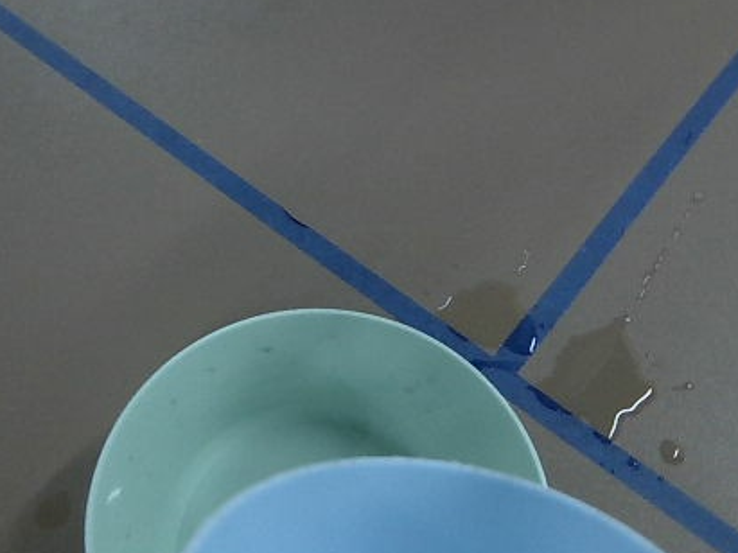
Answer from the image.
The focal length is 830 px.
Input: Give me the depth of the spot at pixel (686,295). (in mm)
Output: Close to 309 millimeters.
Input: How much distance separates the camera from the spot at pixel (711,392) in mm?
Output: It's about 288 millimeters away.
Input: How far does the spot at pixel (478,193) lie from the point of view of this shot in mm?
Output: 327 millimeters.
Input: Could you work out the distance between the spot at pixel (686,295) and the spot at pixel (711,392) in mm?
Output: My estimate is 39 millimeters.
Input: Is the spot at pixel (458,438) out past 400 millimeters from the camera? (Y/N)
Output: N
